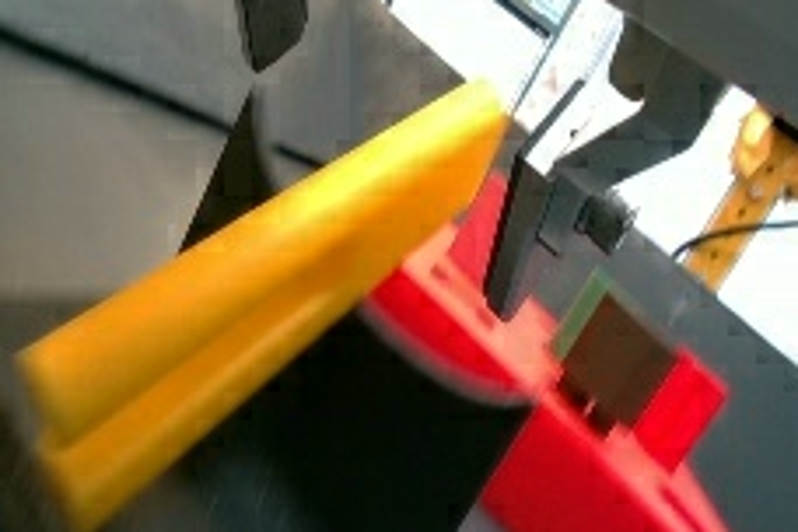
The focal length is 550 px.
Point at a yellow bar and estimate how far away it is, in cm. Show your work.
Location: (376, 204)
Edge pixels: (42, 411), (501, 136)
Size in pixels = √((501 − 42)² + (411 − 136)²) = 535 px
Real size ≈ 13.8 cm
Depth = focal length × real size ÷ size in pixels = 550 × 13.8 ÷ 535 = 14.2 cm
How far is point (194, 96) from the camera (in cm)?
40.4
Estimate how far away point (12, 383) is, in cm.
13.5
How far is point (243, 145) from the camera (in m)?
0.19
